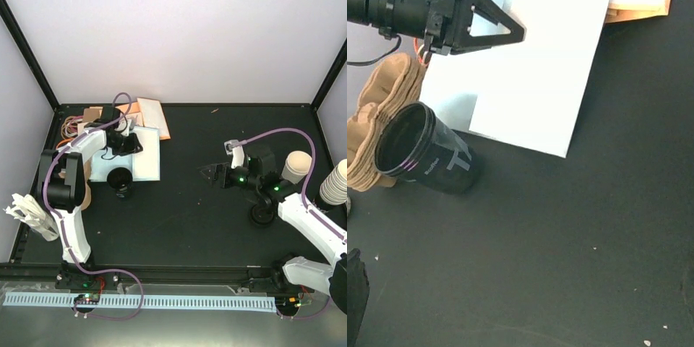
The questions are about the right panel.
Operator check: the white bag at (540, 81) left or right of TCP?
Going by the photo, right.

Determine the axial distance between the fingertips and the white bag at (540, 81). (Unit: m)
Close to 0.294 meters.

